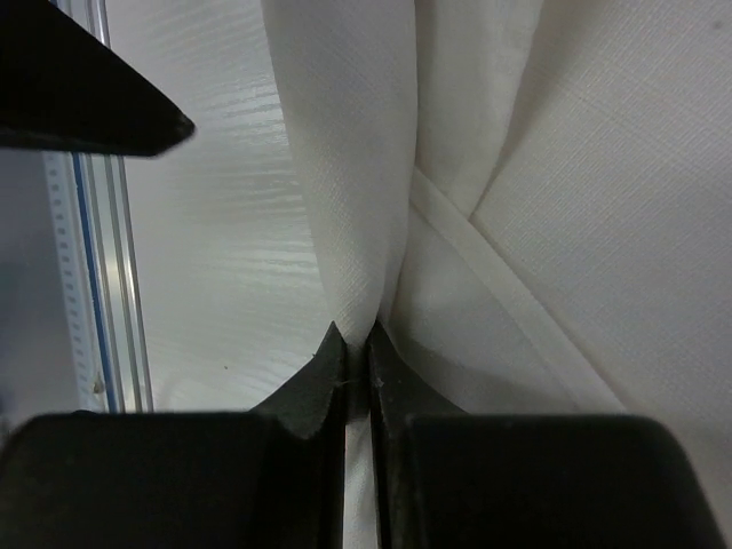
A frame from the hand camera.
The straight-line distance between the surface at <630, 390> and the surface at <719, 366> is 1.9 cm.
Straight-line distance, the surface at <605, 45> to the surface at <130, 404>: 33.6 cm.
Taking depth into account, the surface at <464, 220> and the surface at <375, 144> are 3.3 cm apart.
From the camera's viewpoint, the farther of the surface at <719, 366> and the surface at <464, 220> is the surface at <464, 220>.
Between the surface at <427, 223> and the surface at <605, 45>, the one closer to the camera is the surface at <605, 45>.
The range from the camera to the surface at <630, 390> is 10.6 cm.
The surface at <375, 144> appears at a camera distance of 11.9 cm.
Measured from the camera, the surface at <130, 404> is 31.1 cm away.
